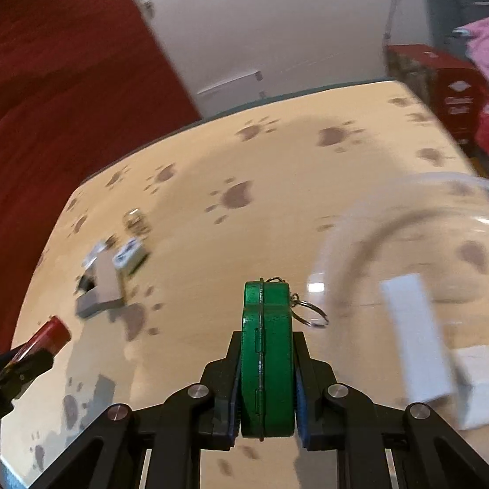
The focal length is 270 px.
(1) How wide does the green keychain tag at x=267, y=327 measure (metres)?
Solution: 0.019 metres
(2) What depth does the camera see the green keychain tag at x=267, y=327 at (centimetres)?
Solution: 10.2 centimetres
